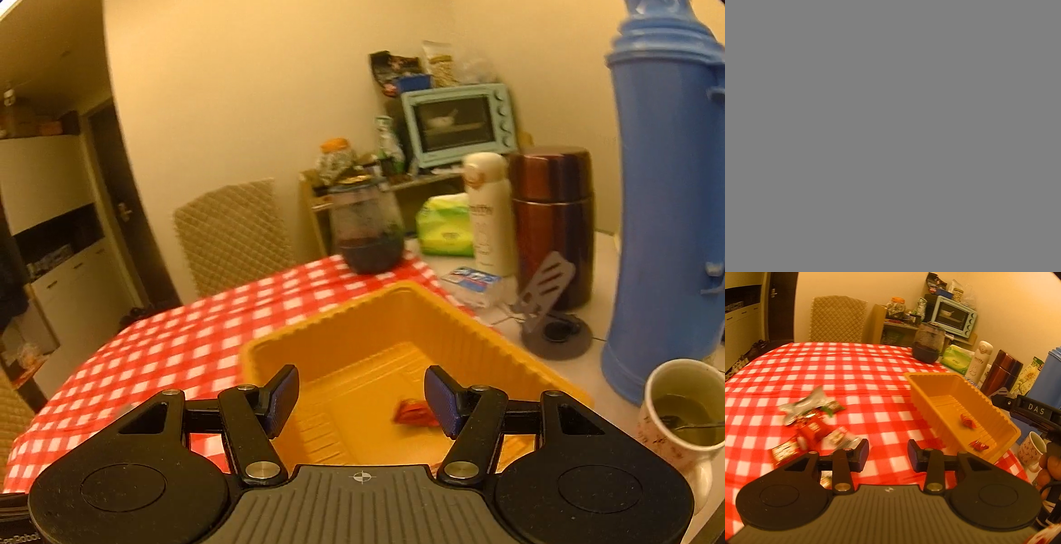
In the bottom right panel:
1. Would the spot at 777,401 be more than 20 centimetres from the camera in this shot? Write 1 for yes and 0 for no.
1
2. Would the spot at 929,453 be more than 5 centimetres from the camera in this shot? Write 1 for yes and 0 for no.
1
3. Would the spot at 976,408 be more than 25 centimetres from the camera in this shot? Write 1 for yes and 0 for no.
1
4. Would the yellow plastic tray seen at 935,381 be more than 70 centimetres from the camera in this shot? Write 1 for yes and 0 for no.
0
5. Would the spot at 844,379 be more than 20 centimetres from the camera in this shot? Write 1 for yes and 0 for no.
1
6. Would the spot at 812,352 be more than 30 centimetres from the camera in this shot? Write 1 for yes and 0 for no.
1
